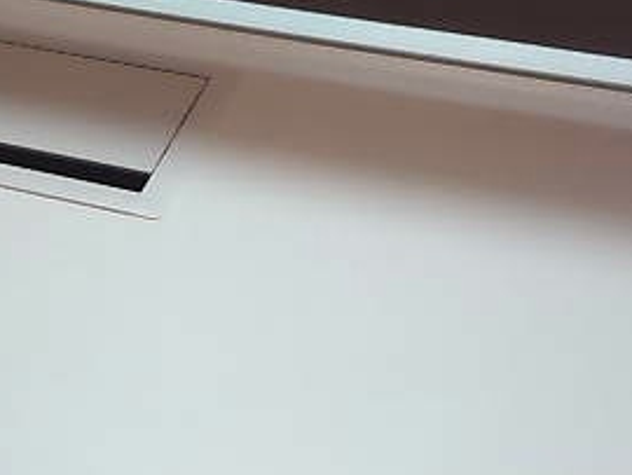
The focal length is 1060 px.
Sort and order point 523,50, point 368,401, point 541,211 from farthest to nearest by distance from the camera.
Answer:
point 523,50 > point 541,211 > point 368,401

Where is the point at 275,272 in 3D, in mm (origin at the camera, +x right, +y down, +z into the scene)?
(-16, 14, 418)

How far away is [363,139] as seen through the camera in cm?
49.0

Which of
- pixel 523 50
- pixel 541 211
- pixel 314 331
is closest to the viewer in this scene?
pixel 314 331

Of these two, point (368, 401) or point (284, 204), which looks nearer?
point (368, 401)

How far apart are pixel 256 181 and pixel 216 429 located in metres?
0.138

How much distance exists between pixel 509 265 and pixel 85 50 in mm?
241

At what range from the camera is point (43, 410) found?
356 mm

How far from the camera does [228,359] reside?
381mm

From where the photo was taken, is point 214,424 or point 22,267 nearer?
point 214,424

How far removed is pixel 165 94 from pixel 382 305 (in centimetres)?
16.8

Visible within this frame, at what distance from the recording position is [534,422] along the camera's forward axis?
1.215ft

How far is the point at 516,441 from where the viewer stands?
0.363 meters

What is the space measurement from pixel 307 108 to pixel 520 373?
0.584 feet

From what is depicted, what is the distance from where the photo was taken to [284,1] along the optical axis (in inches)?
20.80

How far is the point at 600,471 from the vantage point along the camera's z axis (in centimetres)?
35.7

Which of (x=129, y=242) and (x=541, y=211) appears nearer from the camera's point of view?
(x=129, y=242)

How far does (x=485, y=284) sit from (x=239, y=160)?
0.122m

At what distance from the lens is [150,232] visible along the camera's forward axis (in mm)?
431

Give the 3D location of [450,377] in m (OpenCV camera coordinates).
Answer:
(0.047, 0.050, 0.383)

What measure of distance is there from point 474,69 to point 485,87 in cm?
1.7

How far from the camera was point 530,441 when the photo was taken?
36.4 centimetres

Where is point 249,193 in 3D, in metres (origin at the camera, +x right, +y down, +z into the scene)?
(-0.028, -0.019, 0.455)
